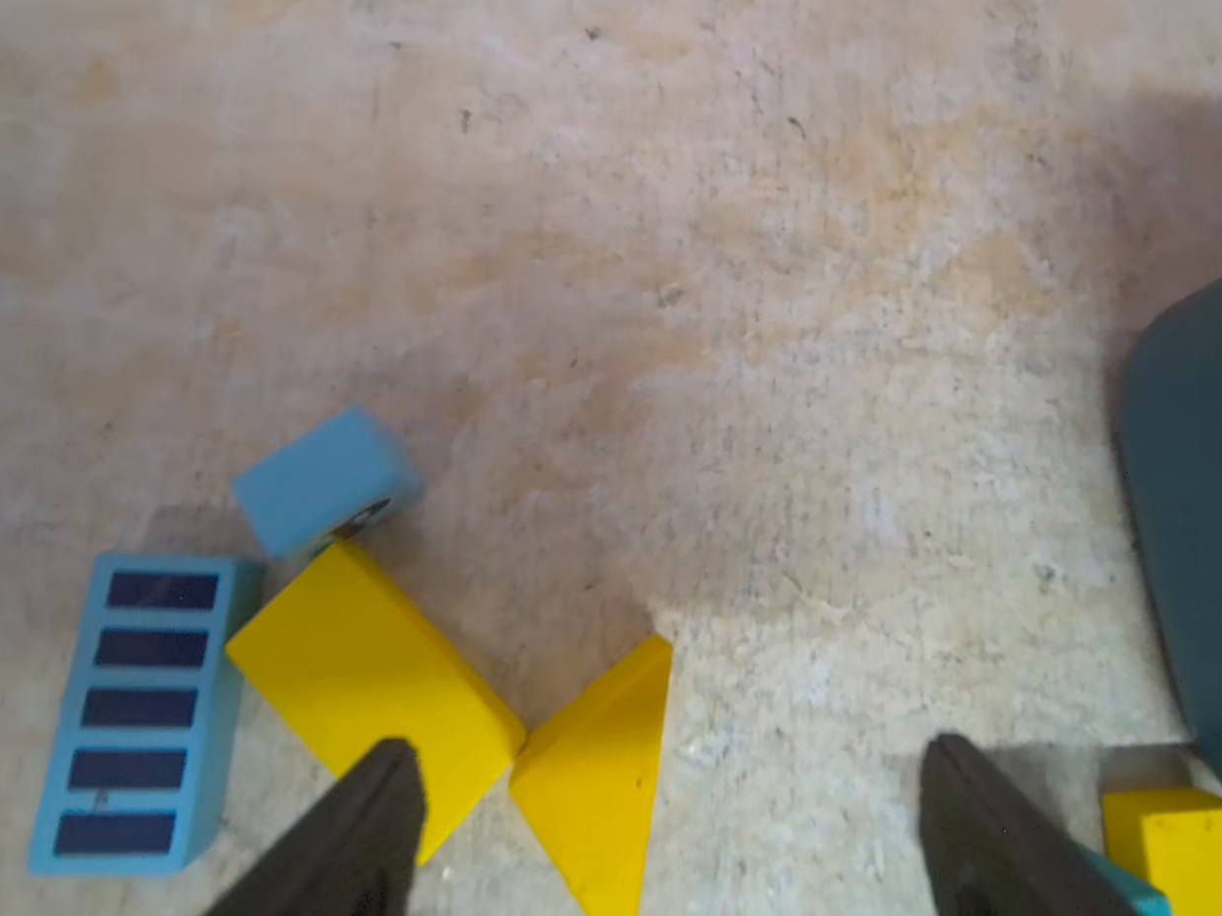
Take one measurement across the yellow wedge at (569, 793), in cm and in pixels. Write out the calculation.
True size: about 3.0 cm
Edge pixels: (509, 785), (654, 805)
Size in pixels = sqrt((654 - 509)^2 + (805 - 785)^2) = 146 px
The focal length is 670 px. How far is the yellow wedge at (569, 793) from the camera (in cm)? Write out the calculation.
Distance from the camera = focal length * true size / size in pixels = 670 * 3.0 / 146 = 13.8 cm
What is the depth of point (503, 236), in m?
0.19
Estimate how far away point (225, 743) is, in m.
0.15
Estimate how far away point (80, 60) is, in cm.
18.0
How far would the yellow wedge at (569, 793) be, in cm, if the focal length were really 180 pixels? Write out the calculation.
Distance from the camera = focal length * true size / size in pixels = 180 * 3.0 / 146 = 3.7 cm
